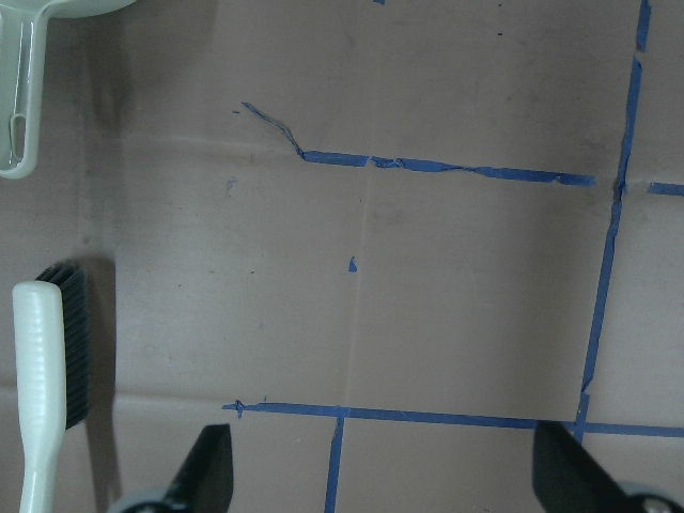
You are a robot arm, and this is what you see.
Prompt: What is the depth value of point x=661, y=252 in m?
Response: 0.470

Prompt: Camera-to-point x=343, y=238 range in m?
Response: 0.456

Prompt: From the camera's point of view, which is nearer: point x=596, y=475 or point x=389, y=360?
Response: point x=596, y=475

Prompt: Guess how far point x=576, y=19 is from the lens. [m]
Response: 0.430

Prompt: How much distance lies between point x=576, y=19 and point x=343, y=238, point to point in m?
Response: 0.279

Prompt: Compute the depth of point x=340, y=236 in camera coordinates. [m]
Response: 0.455

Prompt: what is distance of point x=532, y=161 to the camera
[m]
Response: 0.451

